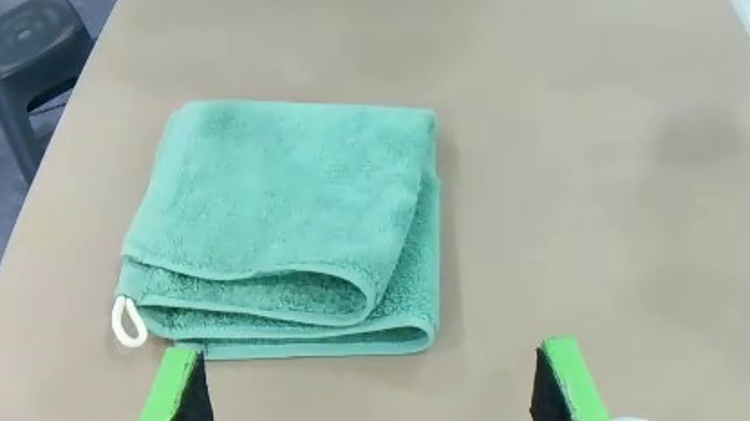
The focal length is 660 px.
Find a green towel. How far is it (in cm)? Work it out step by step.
Pixel: (286, 230)
Edge pixels: (131, 230), (438, 230)
Span in pixels = 438 - 131 = 307 px
Actual span: about 19.0 cm
Depth = focal length * actual span / span in pixels = 660 * 19.0 / 307 = 40.8 cm
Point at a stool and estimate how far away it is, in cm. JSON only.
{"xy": [33, 49], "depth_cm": 129.4}
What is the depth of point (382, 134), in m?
0.432
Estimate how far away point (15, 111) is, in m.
1.309
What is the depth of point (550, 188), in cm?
42.8
